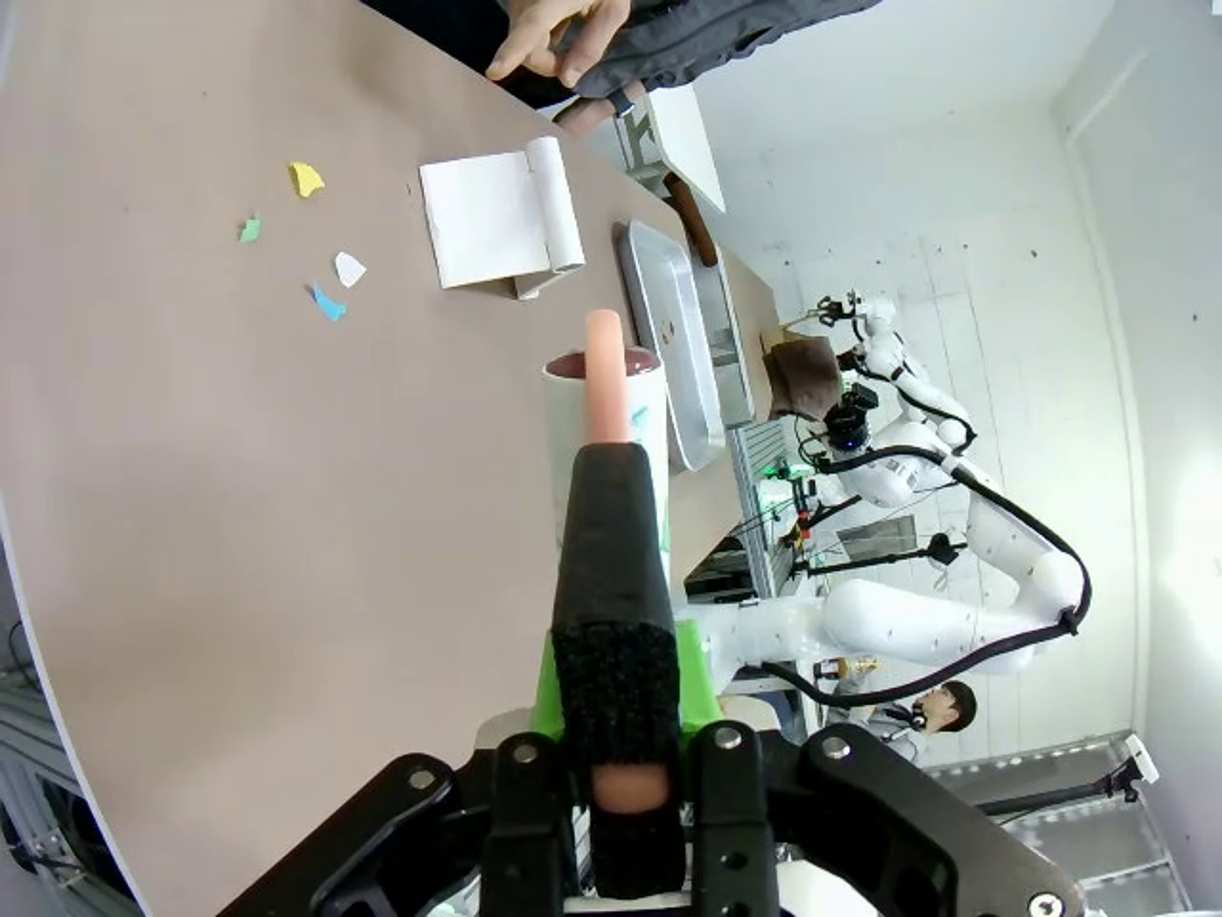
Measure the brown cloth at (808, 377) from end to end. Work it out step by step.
Real size ≈ 11.4 cm
Edge pixels: (770, 382), (838, 375)
Size in the image = √((838 - 770)² + (382 - 375)²) = 68 px
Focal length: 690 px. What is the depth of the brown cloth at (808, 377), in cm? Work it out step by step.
Depth = focal length · real size / size in the image = 690 · 11.4 / 68 = 115.7 cm
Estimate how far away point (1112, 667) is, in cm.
339.2
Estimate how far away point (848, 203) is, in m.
3.775
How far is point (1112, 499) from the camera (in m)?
3.273
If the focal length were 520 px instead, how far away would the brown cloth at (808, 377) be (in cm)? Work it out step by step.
Depth = focal length · real size / size in the image = 520 · 11.4 / 68 = 87.2 cm
